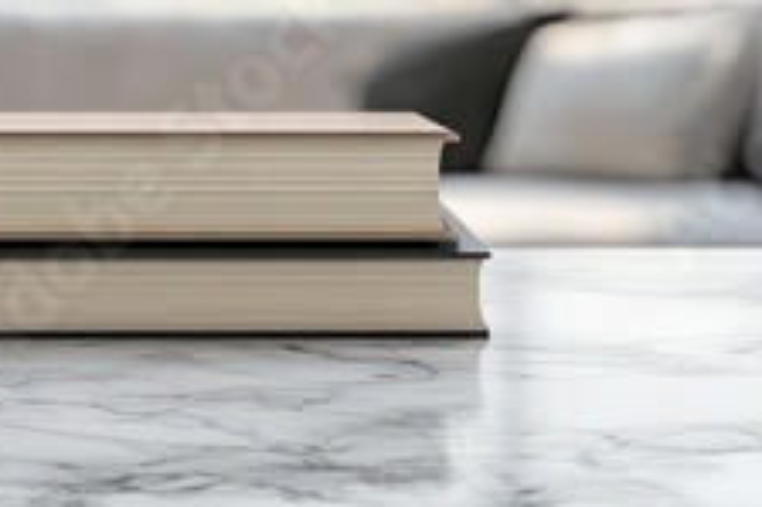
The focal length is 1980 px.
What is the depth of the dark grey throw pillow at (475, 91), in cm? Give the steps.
Opposite edges: (537, 12), (444, 171)
Real span ≈ 29.0 cm
Span in the image = √((537 − 444)² + (171 − 12)²) = 184 px
Depth = focal length × real span / span in the image = 1980 × 29.0 / 184 = 312.1 cm
